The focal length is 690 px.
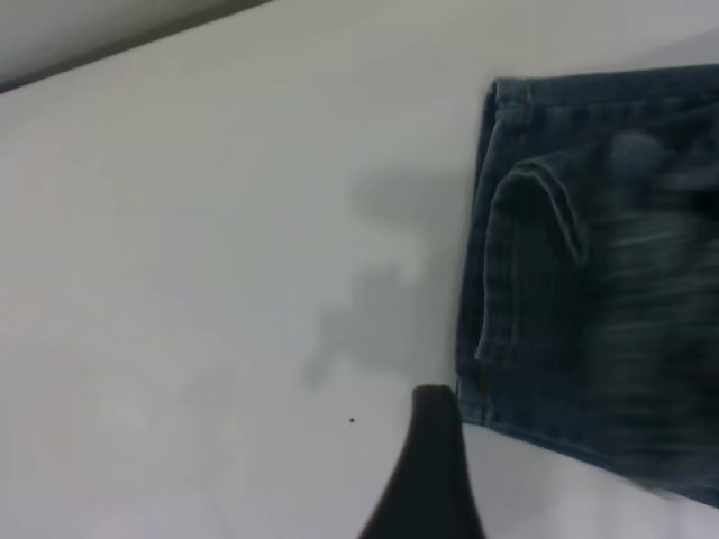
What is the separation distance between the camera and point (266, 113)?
389 millimetres

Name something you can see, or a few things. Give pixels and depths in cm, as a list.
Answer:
- pants (594, 281): 35.4 cm

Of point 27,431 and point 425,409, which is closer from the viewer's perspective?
point 425,409

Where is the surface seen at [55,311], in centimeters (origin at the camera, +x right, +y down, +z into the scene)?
(-17.7, 2.0, 39.5)

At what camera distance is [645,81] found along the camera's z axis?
362 mm

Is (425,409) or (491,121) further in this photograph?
(491,121)

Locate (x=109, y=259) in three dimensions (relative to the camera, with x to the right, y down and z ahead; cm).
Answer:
(-14.8, -0.9, 39.7)

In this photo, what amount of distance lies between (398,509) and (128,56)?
40.2cm

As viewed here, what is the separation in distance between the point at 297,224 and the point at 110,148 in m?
0.12

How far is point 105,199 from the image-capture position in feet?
1.30

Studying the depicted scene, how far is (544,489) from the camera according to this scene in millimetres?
353

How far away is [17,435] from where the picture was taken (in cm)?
38.8

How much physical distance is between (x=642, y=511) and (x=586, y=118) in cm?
20.3

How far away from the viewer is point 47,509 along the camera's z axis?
38.1 centimetres

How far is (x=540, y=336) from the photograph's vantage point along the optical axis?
355mm

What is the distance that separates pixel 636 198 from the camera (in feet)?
1.17

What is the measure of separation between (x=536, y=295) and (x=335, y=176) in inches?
4.97

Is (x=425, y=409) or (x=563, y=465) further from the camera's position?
(x=563, y=465)
